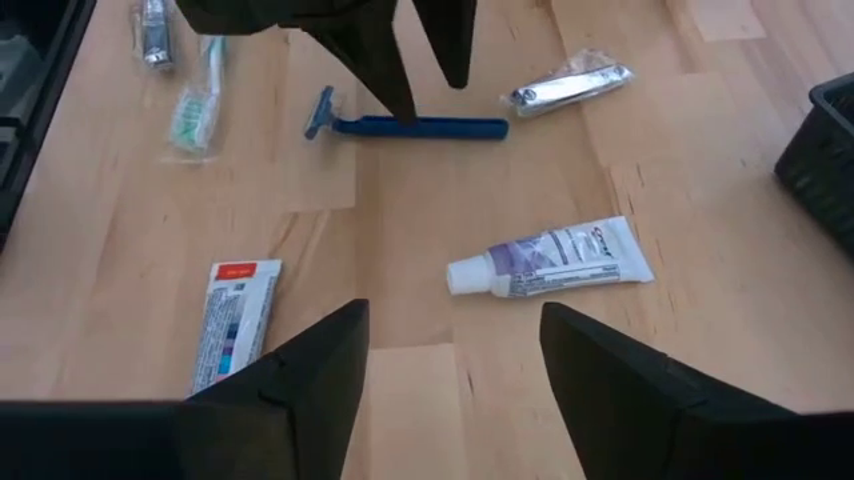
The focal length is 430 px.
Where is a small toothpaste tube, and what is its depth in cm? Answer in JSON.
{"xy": [554, 260], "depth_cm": 20.2}
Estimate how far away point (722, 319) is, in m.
0.204
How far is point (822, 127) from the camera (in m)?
0.193
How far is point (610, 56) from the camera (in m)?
0.278
